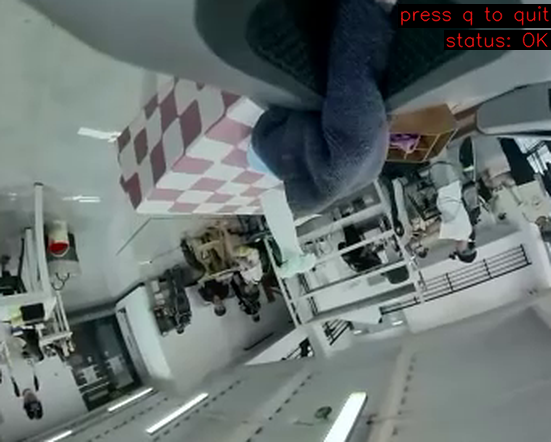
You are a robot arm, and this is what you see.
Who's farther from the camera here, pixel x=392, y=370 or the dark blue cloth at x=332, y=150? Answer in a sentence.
Pixel x=392, y=370, it's more distant.

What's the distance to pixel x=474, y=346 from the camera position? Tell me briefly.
222cm or so.

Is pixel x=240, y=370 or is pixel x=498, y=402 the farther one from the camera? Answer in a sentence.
Pixel x=240, y=370 is more distant.

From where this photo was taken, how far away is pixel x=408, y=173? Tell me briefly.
Estimated at 222cm.

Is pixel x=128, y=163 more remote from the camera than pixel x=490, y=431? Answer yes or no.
No.

